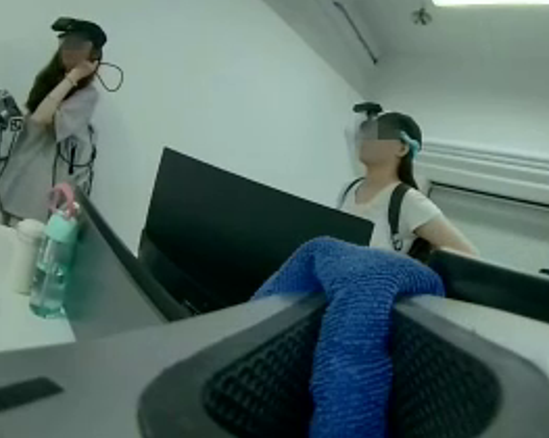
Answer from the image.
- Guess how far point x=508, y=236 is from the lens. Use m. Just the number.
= 2.55
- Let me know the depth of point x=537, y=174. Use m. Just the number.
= 2.10
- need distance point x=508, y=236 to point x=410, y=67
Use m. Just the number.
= 2.15
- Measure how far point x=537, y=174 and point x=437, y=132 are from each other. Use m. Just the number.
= 1.07
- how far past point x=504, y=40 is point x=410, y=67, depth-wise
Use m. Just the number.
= 0.93
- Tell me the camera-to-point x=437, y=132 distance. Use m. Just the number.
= 2.78
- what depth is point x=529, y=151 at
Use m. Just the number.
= 2.01
